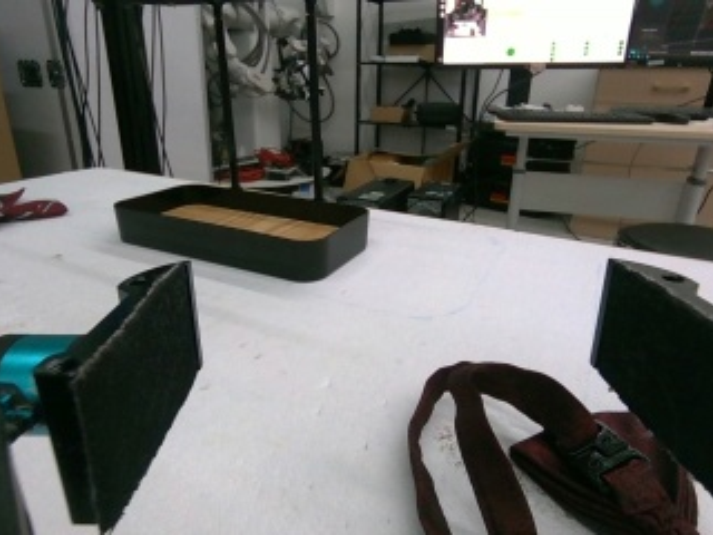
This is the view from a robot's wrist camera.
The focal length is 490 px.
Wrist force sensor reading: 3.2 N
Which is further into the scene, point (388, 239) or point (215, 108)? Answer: Point (215, 108)
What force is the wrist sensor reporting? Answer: 3.2 N
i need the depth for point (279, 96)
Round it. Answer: About 3.1 metres
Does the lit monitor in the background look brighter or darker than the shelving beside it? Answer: The lit monitor looks much brighter than the dark shelving.
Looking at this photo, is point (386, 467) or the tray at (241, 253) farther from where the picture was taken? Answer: The tray at (241, 253)
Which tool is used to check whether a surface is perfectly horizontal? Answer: A spirit level
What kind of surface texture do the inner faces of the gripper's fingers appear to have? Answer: They look rough and slightly fuzzy, with a dark matte finish.
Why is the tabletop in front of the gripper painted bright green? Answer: The tabletop isn't green; it is white.
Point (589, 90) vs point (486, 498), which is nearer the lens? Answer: Point (486, 498)
